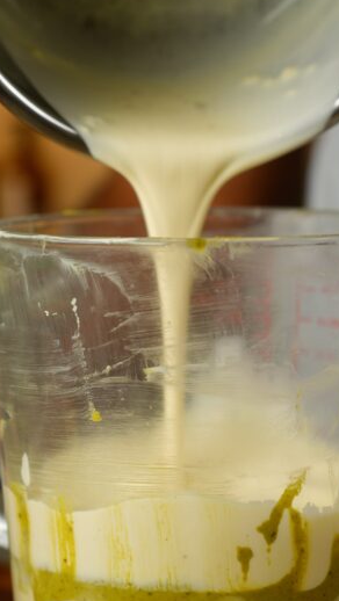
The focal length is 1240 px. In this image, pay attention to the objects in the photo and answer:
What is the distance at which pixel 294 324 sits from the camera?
1.58 feet

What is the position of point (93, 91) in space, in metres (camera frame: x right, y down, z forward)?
(-0.04, -0.10, 0.60)

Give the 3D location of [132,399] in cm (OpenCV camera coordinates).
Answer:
(-1, 4, 48)

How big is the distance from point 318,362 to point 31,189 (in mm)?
1880

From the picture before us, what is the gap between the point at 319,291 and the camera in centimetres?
48

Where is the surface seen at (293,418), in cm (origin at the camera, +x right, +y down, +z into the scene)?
(5, 5, 48)

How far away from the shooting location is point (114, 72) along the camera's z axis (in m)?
0.60

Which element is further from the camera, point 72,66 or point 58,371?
point 72,66

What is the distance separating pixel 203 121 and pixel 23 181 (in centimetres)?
174

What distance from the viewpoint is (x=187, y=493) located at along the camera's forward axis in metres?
0.48

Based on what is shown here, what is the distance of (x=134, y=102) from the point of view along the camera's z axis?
1.98 feet

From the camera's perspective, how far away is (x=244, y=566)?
18.9 inches

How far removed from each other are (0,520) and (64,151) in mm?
1700

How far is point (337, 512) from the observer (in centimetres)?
49

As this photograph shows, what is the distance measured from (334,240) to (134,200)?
622mm

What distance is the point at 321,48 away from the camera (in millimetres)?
592

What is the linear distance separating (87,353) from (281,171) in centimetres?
58

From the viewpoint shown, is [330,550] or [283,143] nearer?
[330,550]

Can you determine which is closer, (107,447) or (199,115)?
(107,447)

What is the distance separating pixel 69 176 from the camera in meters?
2.35

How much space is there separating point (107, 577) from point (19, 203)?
185 cm
